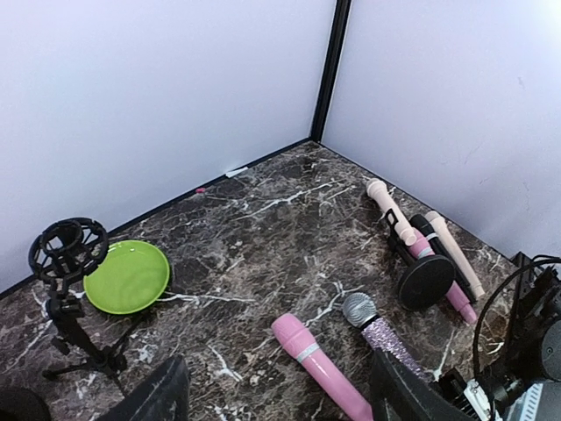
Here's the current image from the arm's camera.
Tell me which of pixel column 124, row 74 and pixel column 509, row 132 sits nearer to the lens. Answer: Pixel column 124, row 74.
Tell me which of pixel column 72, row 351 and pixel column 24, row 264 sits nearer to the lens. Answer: Pixel column 72, row 351.
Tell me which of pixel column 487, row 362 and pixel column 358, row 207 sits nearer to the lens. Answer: Pixel column 487, row 362.
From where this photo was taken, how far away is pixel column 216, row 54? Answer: 53.3cm.
